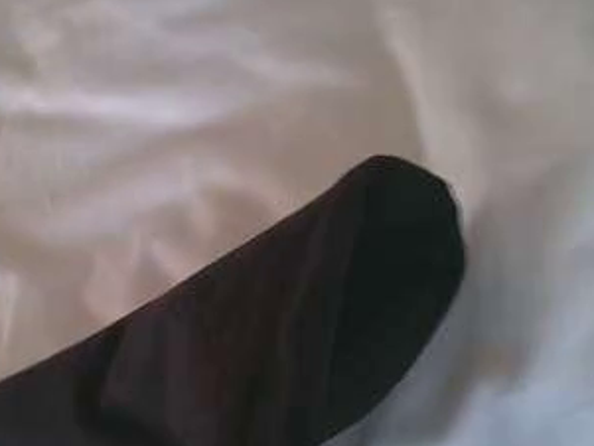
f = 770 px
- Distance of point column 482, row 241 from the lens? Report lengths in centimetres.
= 23.1
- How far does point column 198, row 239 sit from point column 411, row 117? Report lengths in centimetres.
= 10.1
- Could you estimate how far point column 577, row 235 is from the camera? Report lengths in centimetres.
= 21.4
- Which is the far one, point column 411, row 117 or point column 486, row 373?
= point column 411, row 117
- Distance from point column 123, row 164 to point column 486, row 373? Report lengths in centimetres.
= 26.4
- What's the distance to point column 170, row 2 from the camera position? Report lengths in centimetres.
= 48.1
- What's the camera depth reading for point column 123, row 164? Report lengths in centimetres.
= 41.8
